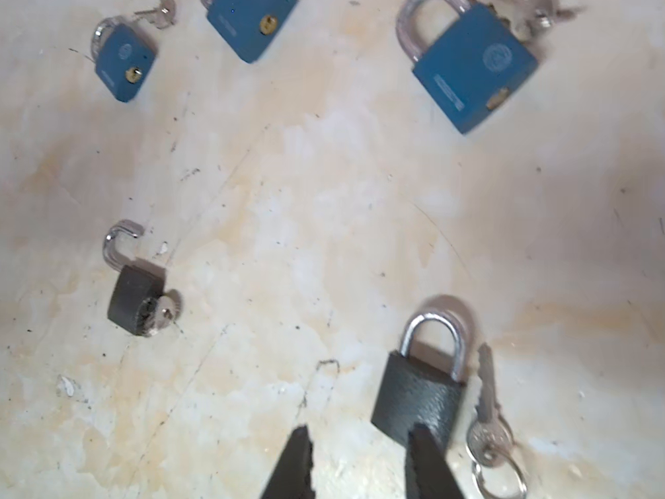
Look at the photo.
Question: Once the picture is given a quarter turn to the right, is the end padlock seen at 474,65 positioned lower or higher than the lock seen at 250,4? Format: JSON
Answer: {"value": "lower"}

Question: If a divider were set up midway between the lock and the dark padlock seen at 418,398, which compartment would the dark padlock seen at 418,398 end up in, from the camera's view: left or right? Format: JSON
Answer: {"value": "right"}

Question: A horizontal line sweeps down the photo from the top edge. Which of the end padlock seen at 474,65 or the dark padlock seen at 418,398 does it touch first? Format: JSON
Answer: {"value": "the end padlock"}

